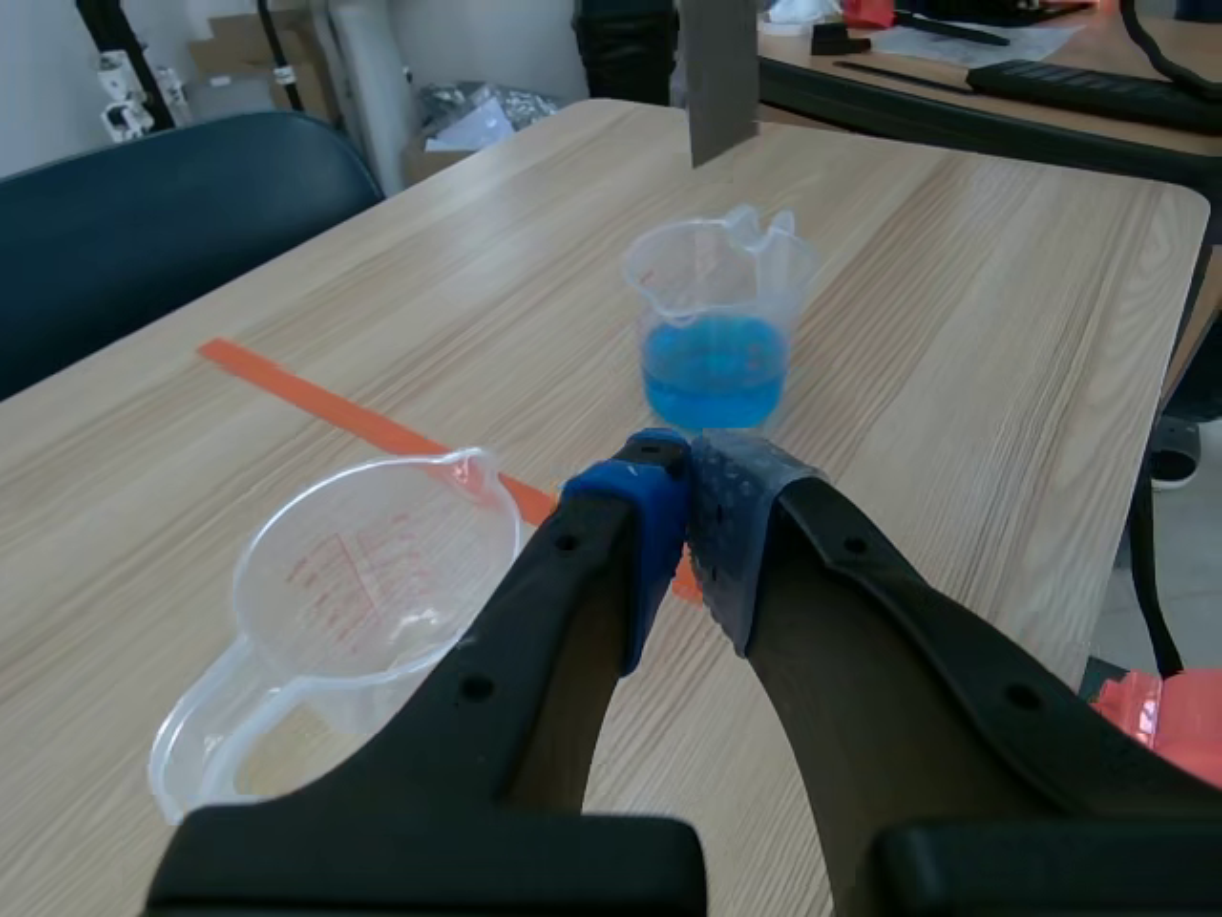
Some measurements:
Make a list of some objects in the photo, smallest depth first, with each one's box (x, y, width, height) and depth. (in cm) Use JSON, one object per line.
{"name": "red plastic object", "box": [1092, 669, 130, 118], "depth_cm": 22.5}
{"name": "clear plastic measuring cup", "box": [149, 449, 372, 374], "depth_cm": 28.6}
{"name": "clear plastic measuring cup", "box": [624, 206, 195, 224], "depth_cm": 41.1}
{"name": "orange tape strip", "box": [199, 338, 502, 264], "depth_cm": 49.5}
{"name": "dark blue chair", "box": [0, 113, 384, 286], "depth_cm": 59.8}
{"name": "black keyboard", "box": [966, 61, 256, 75], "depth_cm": 67.8}
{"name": "cardboard box", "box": [403, 145, 72, 40], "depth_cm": 218.3}
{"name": "cardboard box", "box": [189, 11, 151, 113], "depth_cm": 220.8}
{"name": "clear plastic bag", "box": [418, 82, 143, 56], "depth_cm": 233.0}

